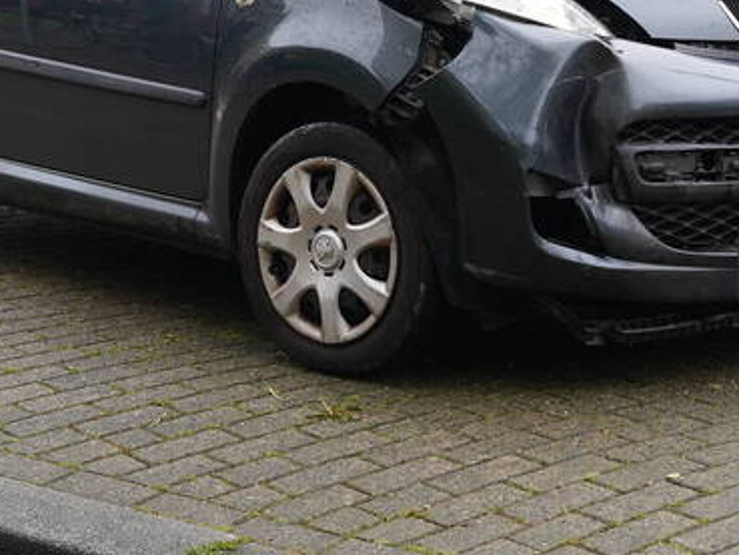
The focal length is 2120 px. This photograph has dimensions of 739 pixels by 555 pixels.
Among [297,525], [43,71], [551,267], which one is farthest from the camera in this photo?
[43,71]

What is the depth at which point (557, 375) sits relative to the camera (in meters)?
5.21

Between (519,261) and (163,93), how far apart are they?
1268 mm

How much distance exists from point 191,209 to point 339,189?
2.15 ft

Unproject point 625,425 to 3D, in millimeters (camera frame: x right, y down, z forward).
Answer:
(569, 328, 4732)

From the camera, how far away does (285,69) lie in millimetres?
5198

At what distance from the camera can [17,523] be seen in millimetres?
4113

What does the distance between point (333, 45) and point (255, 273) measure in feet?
2.13

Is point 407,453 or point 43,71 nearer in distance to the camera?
point 407,453

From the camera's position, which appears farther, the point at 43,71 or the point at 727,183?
the point at 43,71

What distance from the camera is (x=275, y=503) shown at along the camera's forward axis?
13.8ft

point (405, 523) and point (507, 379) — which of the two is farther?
point (507, 379)

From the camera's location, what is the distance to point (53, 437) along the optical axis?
15.4 feet

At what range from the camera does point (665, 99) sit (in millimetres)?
4801

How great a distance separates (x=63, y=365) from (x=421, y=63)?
1.22 meters

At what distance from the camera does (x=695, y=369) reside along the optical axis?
5248 mm

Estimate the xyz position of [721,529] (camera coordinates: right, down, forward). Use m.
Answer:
(0.66, 0.47, 3.99)

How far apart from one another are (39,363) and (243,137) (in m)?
0.76

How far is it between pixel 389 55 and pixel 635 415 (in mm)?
1011

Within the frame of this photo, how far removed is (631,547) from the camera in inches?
154

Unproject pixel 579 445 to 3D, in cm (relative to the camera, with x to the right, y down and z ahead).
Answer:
(45, 36, 458)

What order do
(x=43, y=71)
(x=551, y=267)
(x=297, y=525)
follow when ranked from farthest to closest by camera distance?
(x=43, y=71)
(x=551, y=267)
(x=297, y=525)

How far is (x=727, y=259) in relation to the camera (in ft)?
16.2
